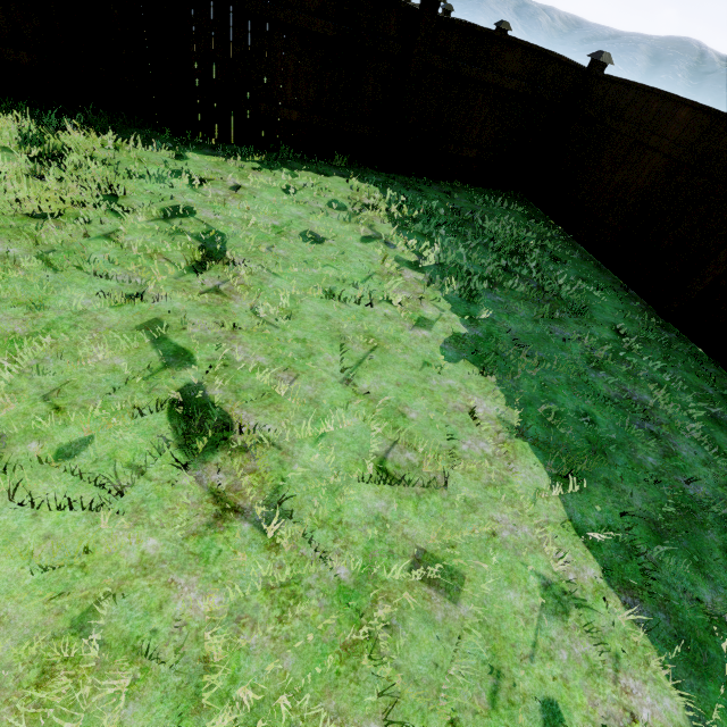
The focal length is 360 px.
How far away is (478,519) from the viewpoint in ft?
7.38

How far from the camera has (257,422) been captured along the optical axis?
234 cm

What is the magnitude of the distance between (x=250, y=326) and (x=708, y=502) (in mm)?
3698

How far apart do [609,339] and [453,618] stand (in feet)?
12.0

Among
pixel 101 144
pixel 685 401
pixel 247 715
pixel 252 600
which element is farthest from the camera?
pixel 101 144

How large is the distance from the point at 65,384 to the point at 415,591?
7.67 ft

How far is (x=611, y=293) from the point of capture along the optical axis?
5043 mm

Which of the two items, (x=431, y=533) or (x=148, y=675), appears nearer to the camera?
(x=148, y=675)

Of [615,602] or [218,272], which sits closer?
[615,602]

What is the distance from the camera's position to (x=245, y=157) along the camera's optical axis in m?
5.17

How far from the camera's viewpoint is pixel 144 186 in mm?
3961

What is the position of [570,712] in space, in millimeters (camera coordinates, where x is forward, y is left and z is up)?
(1698, -969, -1632)

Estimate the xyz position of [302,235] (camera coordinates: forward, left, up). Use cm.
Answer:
(407, 68, 143)

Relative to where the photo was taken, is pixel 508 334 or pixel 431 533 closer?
pixel 431 533

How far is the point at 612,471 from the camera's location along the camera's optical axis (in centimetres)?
279

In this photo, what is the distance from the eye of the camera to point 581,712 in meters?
1.71

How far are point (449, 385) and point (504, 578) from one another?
1.41 metres

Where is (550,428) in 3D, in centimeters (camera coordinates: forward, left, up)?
(294, -151, -53)

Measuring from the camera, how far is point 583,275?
5.23m

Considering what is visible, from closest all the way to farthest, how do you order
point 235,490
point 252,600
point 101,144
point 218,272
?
point 252,600 < point 235,490 < point 218,272 < point 101,144

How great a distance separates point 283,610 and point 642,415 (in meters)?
3.45

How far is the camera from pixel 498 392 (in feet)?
10.1

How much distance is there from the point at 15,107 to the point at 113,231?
10.0 ft
